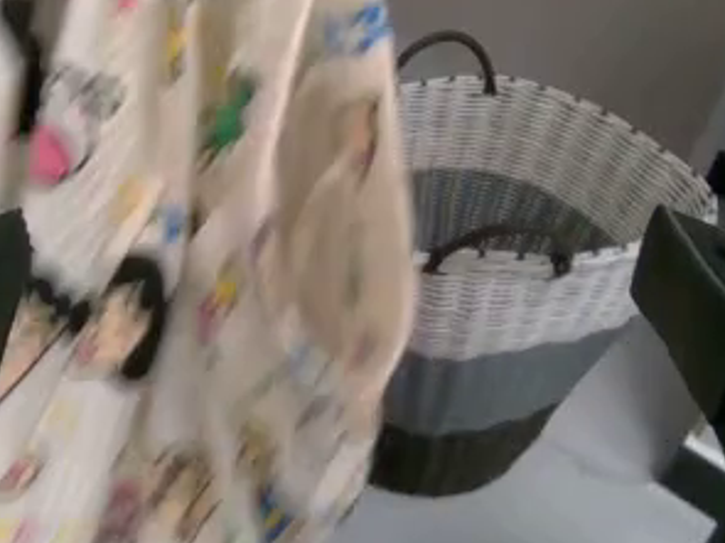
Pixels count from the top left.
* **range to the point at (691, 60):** 1.43 m
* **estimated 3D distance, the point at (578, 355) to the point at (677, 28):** 0.75 m
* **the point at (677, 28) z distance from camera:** 1.42 m
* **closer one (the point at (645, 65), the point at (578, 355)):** the point at (578, 355)
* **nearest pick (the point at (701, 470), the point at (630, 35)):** the point at (701, 470)
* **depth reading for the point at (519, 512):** 1.12 m
